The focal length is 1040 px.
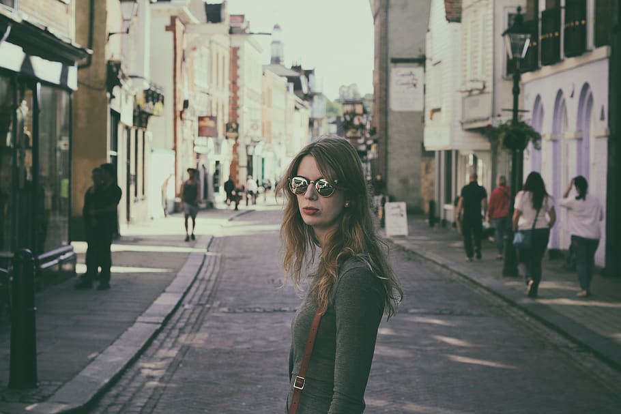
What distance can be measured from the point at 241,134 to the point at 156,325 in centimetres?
6486

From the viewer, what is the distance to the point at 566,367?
32.3 feet

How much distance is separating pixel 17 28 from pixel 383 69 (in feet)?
136

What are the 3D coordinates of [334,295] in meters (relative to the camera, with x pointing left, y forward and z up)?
(-0.07, 3.20, -0.27)

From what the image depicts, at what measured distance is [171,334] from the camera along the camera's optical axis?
464 inches

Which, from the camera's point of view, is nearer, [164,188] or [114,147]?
[114,147]

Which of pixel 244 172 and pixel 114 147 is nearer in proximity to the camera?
pixel 114 147

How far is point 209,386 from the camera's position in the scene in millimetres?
8781

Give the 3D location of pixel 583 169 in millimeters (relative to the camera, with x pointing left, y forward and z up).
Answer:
(-5657, 21609, 779)

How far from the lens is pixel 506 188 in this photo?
21.8 m

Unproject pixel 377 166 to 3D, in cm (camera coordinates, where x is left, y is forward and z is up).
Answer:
(-353, 5522, 217)

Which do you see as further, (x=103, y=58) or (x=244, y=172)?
(x=244, y=172)

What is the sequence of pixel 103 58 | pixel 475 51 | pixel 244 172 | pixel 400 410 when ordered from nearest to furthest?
pixel 400 410
pixel 103 58
pixel 475 51
pixel 244 172

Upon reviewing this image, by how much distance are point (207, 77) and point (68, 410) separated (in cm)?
5499

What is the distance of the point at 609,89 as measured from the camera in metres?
19.1

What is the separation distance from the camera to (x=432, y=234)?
31.8 metres

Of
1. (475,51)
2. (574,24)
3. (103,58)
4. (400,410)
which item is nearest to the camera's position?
(400,410)

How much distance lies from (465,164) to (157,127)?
18067 mm

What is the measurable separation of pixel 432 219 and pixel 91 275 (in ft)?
69.6

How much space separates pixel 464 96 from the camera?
31.3m

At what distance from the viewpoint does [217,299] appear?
15.2 m

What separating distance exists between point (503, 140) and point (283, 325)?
314 inches

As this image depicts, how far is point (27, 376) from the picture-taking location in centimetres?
823
